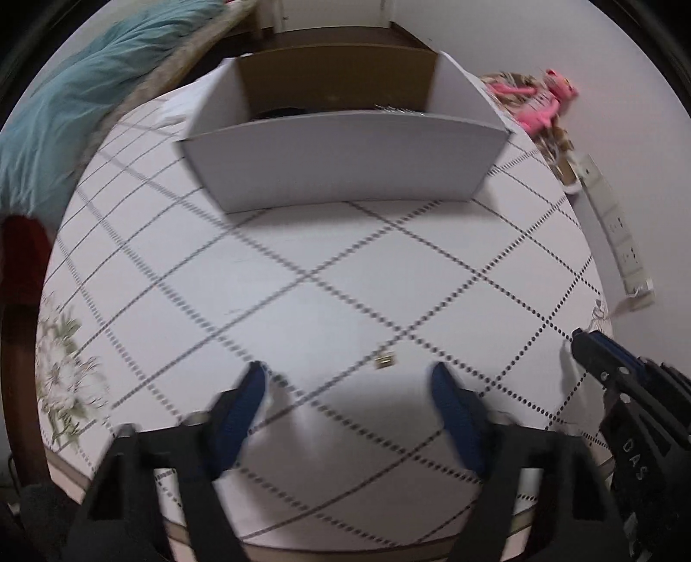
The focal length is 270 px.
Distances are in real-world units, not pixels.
Please give distance of point (259, 292) from point (299, 338). No need to be exact. 0.04 meters
Please give distance of point (316, 227) from point (495, 122). No need to be exact. 0.13 meters
Please give distance of point (519, 101) from point (200, 109). No need to be exact. 0.95 meters
what is distance of point (495, 122) to the camera
No need to be exact. 0.12 meters
What's the distance to point (316, 227) from the camera position? No need to be exact. 0.16 meters
camera to point (519, 101) distance pls
No need to be exact. 0.58 meters
